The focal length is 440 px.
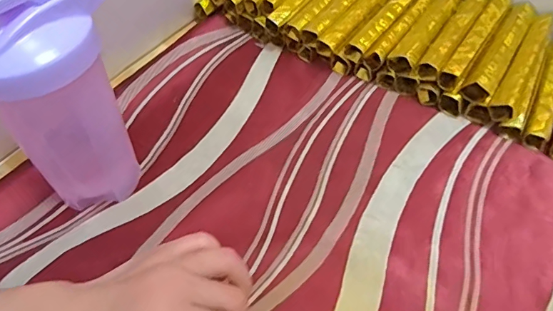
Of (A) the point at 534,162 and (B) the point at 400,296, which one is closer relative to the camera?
(B) the point at 400,296

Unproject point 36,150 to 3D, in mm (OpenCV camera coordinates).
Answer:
(-193, -4, 337)

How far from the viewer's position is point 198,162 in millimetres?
386

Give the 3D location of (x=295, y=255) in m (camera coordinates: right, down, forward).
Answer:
(0.014, 0.076, 0.327)

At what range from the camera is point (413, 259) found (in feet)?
1.068

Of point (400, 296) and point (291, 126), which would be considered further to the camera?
point (291, 126)

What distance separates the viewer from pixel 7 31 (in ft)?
0.787

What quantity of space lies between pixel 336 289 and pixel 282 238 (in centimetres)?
5.6

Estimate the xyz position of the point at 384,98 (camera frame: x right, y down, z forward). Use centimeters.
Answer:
(10.2, -5.4, 43.6)

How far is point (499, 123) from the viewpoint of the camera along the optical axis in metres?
0.397

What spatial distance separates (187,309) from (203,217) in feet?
0.385

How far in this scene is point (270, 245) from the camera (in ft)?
1.087

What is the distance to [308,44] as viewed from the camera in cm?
45.8

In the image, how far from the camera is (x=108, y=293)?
0.816ft

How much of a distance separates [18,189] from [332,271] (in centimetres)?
27.1

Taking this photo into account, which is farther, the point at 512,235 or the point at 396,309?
the point at 512,235

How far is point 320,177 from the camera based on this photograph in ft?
1.228

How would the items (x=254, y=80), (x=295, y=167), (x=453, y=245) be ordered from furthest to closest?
(x=254, y=80) → (x=295, y=167) → (x=453, y=245)

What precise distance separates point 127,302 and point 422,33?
1.152 ft

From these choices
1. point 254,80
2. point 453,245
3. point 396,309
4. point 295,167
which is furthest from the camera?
point 254,80

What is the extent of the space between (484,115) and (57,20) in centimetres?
35.3

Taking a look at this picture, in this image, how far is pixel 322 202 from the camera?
0.358 m

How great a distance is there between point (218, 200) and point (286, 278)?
88mm
